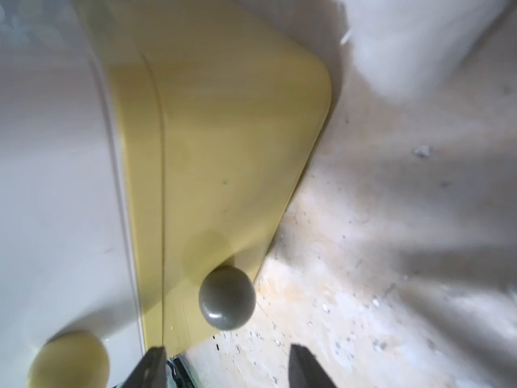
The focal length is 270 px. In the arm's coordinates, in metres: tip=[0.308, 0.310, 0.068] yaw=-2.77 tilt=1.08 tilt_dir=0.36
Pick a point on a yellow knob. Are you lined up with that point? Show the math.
Yellow knob: pixel (70, 376)
Where the gripper would land if lowered straight down: (336, 304)
Offset right in the image ≈ -0.028 m
Offset up in the image ≈ -0.011 m
Image right, in the arm's axes = (cos(yaw), sin(yaw)) = (cos(-2.77), sin(-2.77)) = (-0.932, -0.363)
Image up, in the arm's axes = (-sin(yaw), cos(yaw)) = (0.363, -0.932)
Move = offset right × image right + offset up × image up = -0.028 × (-0.932, -0.363) + (-0.011) × (0.363, -0.932) = (0.022, 0.020) m
Goal = tip + move = (0.308, 0.310) + (0.022, 0.020) = (0.330, 0.330) m
Distance to move = √(0.022² + 0.020²) = 0.030 m
Lined up (within 0.02 m)? 0.030 ≥ 0.02, so no
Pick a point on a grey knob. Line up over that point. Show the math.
Grey knob: pixel (227, 298)
Where the gripper would land if lowered straight down: (336, 304)
Offset right in the image ≈ -0.023 m
Offset up in the image ≈ 0.001 m
Image right, in the arm's axes = (cos(yaw), sin(yaw)) = (cos(-2.77), sin(-2.77)) = (-0.932, -0.363)
Image up, in the arm's axes = (-sin(yaw), cos(yaw)) = (0.363, -0.932)
Move = offset right × image right + offset up × image up = -0.023 × (-0.932, -0.363) + 0.001 × (0.363, -0.932) = (0.022, 0.007) m
Goal = tip + move = (0.308, 0.310) + (0.022, 0.007) = (0.330, 0.317) m
Distance to move = √(0.022² + 0.007²) = 0.023 m
Lined up before the move (within 0.02 m)? 0.023 ≥ 0.02, so no
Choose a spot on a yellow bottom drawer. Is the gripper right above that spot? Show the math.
Yellow bottom drawer: pixel (218, 159)
Where the gripper would land if lowered straight down: (336, 304)
Offset right in the image ≈ -0.014 m
Offset up in the image ≈ 0.063 m
Image right, in the arm's axes = (cos(yaw), sin(yaw)) = (cos(-2.77), sin(-2.77)) = (-0.932, -0.363)
Image up, in the arm's axes = (-sin(yaw), cos(yaw)) = (0.363, -0.932)
Move = offset right × image right + offset up × image up = -0.014 × (-0.932, -0.363) + 0.063 × (0.363, -0.932) = (0.036, -0.054) m
Goal = tip + move = (0.308, 0.310) + (0.036, -0.054) = (0.344, 0.256) m
Distance to move = √(0.036² + (-0.054)²) = 0.065 m
Lined up (within 0.02 m)? 0.065 ≥ 0.02, so no
